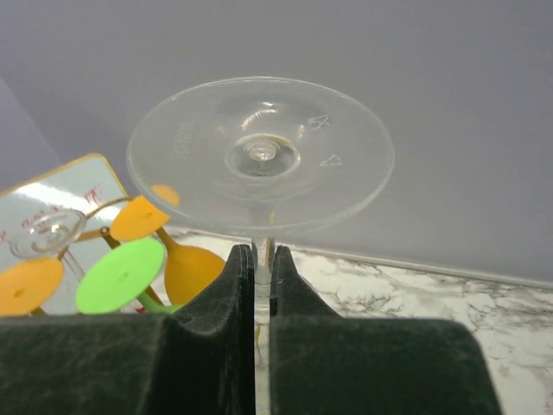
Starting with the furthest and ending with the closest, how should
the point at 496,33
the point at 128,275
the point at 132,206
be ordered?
the point at 496,33 → the point at 132,206 → the point at 128,275

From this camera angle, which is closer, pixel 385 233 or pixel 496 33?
pixel 496 33

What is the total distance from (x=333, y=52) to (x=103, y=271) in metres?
0.390

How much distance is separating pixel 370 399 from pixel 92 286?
28.5 cm

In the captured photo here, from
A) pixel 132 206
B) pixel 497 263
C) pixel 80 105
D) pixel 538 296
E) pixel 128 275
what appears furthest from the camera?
pixel 80 105

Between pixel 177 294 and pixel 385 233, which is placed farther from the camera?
pixel 385 233

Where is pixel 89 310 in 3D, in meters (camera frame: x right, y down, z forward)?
(-0.138, 0.073, 0.243)

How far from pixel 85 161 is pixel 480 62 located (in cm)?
72.6

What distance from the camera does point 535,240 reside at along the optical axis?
0.542 metres

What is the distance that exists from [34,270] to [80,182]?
46.6 cm

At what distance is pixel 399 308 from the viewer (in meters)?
0.582

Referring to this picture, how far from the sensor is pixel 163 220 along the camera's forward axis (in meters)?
0.307

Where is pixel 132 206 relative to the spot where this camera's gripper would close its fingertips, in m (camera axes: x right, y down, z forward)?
(-0.143, -0.023, 0.194)

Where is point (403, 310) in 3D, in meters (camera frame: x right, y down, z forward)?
(0.213, 0.172, 0.576)

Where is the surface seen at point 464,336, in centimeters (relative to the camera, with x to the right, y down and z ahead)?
(1.7, 1.2, 3.2)

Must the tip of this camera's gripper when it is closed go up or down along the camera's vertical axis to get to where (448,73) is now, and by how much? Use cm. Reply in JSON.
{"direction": "up", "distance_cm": 19.4}

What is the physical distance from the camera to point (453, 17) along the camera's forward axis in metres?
0.390

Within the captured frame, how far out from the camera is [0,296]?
0.278 m

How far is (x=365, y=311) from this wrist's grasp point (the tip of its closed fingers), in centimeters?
49.3

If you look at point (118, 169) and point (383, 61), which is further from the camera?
point (118, 169)

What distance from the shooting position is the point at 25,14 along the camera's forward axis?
598 millimetres

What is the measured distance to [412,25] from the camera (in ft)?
1.339

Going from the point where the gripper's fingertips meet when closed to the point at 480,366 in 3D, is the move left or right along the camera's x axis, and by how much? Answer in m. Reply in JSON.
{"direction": "right", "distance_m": 0.024}

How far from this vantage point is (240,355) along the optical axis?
3.45 inches

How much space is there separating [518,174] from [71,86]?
817 millimetres

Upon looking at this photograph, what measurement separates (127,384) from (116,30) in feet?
2.155

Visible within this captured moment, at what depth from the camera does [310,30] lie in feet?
1.478
